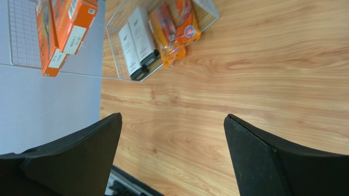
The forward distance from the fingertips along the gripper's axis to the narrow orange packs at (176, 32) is 33.0 centimetres.
